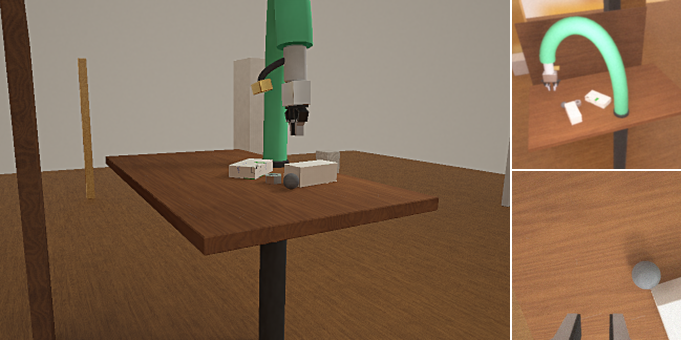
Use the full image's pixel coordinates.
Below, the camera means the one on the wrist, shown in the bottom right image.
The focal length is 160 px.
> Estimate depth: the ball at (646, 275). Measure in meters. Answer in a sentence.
The camera sees the ball at (646, 275) at a depth of 0.188 meters.
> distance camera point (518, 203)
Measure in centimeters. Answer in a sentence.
The distance between the lens and point (518, 203) is 22.3 centimeters.
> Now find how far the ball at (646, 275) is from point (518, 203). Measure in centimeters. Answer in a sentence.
The vector from point (518, 203) to the ball at (646, 275) has a length of 19.9 centimeters.
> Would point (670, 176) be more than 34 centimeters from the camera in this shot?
No
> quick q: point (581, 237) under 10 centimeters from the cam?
No
